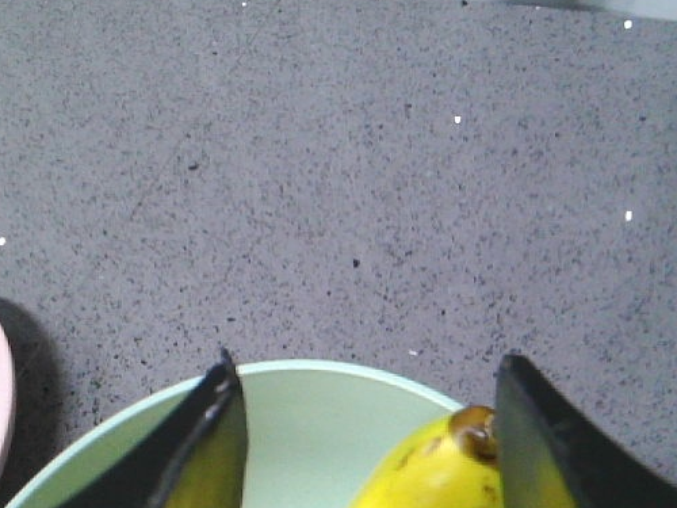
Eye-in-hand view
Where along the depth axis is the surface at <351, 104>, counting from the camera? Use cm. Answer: 41.6 centimeters
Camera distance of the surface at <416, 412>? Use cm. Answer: 20.1 centimeters
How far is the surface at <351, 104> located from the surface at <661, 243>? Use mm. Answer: 198 millimeters
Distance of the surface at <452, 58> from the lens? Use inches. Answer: 16.8 inches
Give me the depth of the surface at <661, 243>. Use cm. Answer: 32.4 centimeters
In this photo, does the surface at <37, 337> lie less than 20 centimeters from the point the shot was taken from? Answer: nope
